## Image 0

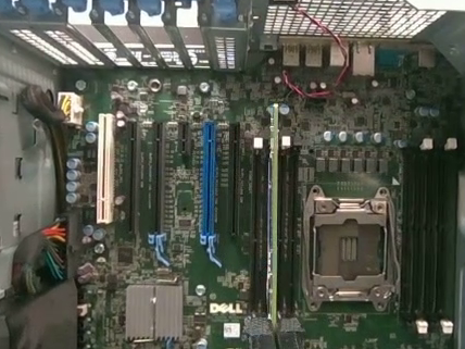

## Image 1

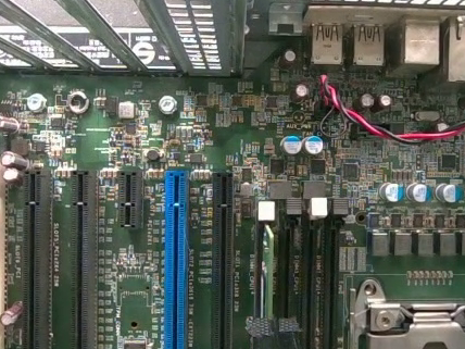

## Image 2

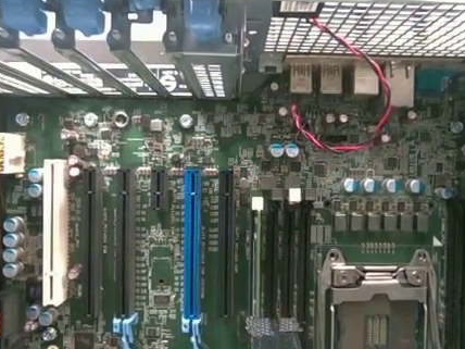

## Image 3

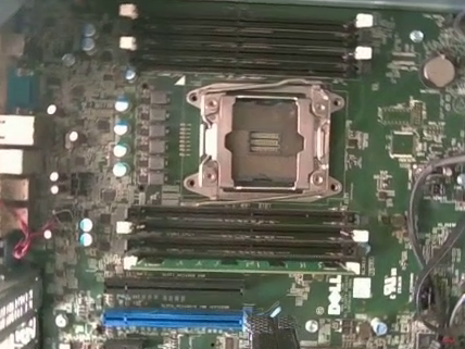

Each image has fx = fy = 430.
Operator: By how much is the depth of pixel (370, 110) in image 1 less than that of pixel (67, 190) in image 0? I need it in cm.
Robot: 15.6 cm
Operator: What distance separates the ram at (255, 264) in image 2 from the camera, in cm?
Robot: Approx. 24.4 cm
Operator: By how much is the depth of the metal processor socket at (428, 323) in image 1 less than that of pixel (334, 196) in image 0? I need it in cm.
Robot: 16.0 cm
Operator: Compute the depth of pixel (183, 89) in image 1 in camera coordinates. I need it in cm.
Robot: Approx. 19.7 cm
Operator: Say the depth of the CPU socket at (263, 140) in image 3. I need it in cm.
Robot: Approx. 28.3 cm
